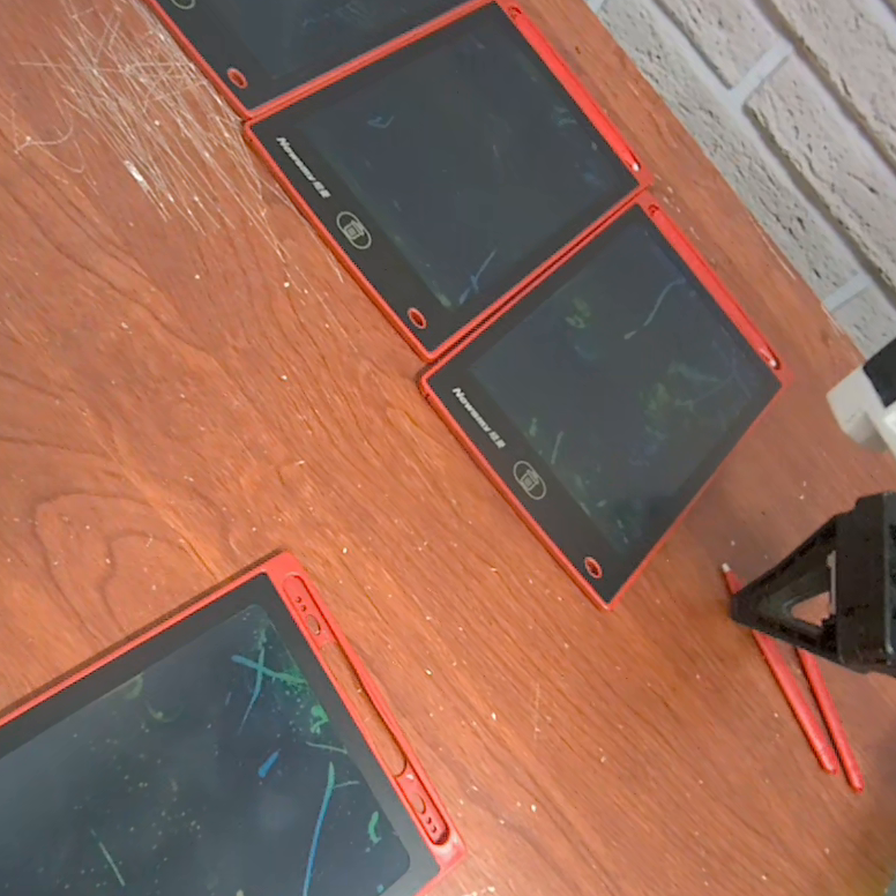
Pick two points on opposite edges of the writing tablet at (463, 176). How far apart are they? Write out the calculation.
Actual size ≈ 13.9 cm
Edges: (375, 62), (536, 271)
Size in the image = sqrt((536 - 375)^2 + (271 - 62)^2) = 264 px
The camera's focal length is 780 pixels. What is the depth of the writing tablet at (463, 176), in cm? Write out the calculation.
Distance from the camera = focal length * actual size / size in the image = 780 * 13.9 / 264 = 41.1 cm
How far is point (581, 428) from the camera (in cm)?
40.6
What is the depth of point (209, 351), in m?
0.35
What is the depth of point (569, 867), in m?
0.34
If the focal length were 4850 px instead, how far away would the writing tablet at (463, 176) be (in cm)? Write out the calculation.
Distance from the camera = focal length * actual size / size in the image = 4850 * 13.9 / 264 = 255.4 cm
